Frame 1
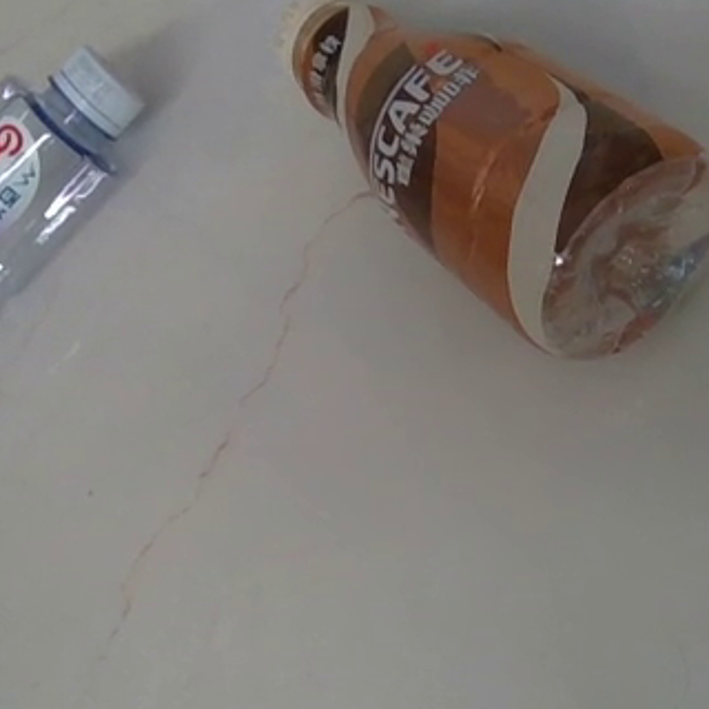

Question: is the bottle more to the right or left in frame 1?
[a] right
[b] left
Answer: a

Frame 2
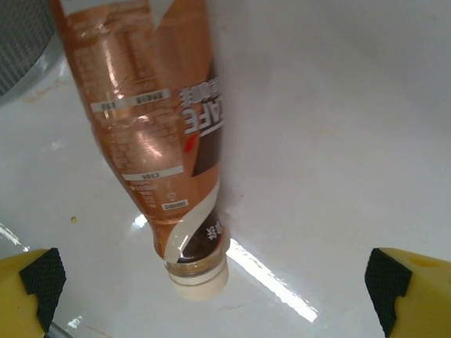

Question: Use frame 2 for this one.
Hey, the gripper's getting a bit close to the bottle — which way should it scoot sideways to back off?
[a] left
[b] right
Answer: b

